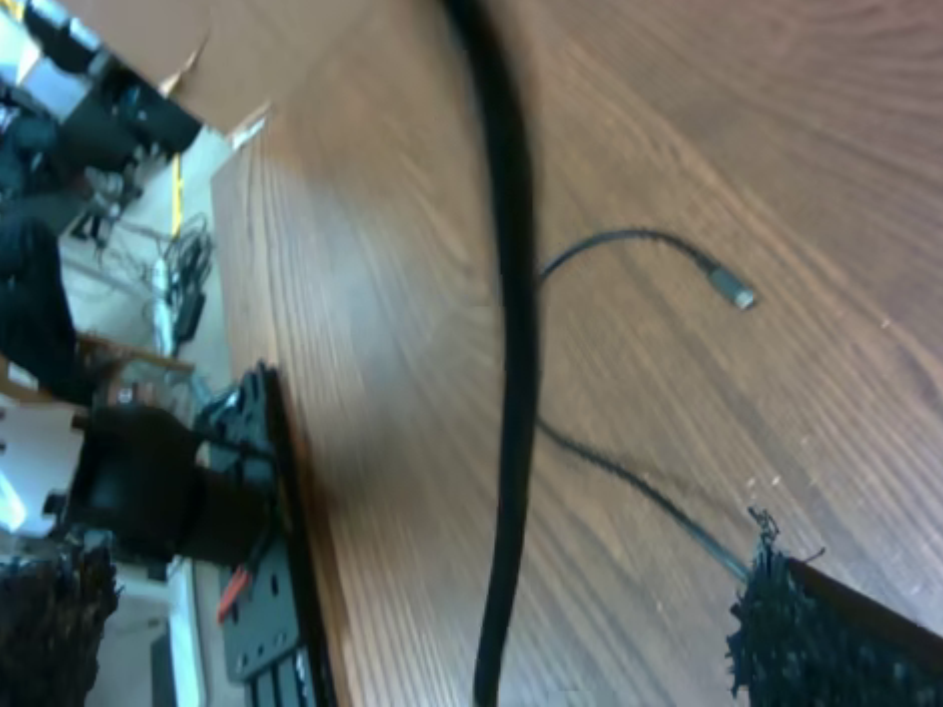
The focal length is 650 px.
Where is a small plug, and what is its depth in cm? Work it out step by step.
Position in the image: (727, 285)
Edges: (712, 268), (750, 307)
Apparent span = sqrt((750 - 712)^2 + (307 - 268)^2) = 54 px
Real span: about 3.0 cm
Distance = focal length * real span / apparent span = 650 * 3.0 / 54 = 36.1 cm
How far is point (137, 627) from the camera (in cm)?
184.1
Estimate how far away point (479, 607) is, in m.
0.364
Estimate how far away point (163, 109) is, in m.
3.517
